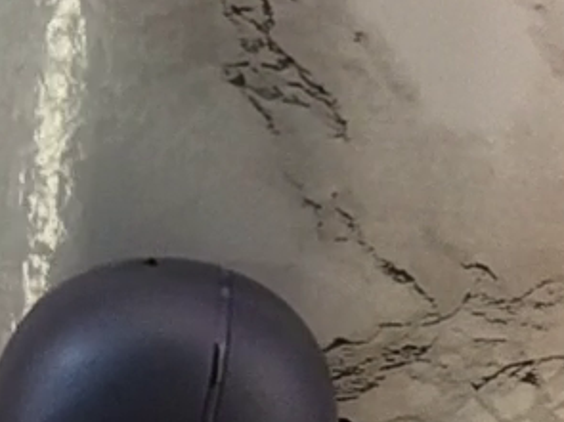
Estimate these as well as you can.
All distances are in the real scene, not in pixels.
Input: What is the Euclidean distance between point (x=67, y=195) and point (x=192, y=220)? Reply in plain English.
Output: Around 0.019 m.
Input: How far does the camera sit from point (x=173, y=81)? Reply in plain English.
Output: Somewhere near 0.100 m.
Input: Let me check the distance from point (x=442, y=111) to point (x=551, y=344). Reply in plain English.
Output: About 0.049 m apart.
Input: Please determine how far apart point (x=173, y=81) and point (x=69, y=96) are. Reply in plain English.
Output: About 0.016 m, straight-line.
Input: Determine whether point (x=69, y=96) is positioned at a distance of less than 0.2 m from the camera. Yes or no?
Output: Yes
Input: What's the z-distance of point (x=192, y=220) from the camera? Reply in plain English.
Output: Depth: 0.101 m.
